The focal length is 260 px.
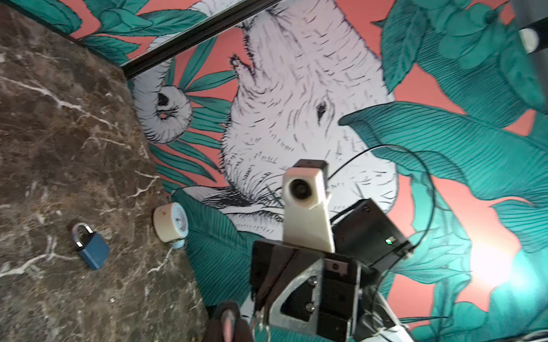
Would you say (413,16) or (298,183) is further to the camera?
(413,16)

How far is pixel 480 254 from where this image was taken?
766 millimetres

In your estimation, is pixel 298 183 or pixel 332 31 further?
pixel 332 31

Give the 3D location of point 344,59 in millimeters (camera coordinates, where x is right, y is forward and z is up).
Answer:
(176, 752, 274)

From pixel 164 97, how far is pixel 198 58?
0.484ft

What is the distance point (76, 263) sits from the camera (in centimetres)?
33.6

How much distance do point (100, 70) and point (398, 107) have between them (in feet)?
2.443

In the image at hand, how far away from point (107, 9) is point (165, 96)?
0.264 metres

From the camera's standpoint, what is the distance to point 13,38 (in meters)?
0.350

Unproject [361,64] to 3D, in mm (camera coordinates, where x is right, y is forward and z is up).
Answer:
(216, 752, 257)

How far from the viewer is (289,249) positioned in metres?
0.248

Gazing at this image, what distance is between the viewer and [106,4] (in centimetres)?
51.3

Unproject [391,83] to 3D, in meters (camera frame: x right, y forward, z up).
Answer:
(0.289, 0.750, 0.207)

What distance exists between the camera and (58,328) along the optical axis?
279 mm

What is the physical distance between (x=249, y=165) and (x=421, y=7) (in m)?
0.560

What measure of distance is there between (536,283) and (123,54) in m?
1.203

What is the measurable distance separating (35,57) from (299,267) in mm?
515

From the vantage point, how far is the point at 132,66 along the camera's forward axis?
2.411 ft

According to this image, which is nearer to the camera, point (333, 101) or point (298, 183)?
point (298, 183)

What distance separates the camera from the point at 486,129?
0.746 meters

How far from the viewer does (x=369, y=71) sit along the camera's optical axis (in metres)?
0.751
